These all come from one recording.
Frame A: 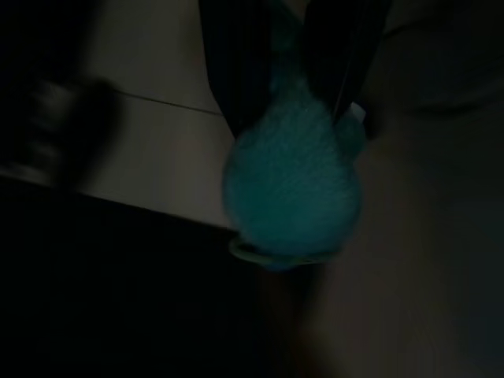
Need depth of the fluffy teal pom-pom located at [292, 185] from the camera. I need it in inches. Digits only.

3.0

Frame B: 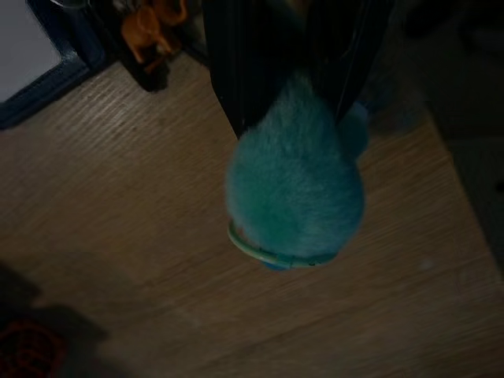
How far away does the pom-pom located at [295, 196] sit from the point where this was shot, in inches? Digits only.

3.1

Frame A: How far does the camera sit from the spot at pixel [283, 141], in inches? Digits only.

3.0

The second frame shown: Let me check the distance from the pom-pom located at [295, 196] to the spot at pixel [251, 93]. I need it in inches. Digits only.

1.1

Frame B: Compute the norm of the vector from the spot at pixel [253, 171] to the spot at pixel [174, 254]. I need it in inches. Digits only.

7.9

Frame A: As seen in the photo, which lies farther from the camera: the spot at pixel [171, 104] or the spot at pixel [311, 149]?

spot at pixel [171, 104]

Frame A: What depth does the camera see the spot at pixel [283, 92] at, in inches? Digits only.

3.0

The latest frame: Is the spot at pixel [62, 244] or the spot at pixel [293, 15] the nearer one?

spot at pixel [293, 15]

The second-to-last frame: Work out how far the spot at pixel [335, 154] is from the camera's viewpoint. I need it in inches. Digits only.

3.0

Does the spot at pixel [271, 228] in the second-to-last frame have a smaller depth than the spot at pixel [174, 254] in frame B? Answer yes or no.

Yes

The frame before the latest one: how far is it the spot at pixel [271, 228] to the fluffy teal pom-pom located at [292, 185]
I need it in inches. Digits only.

0.5

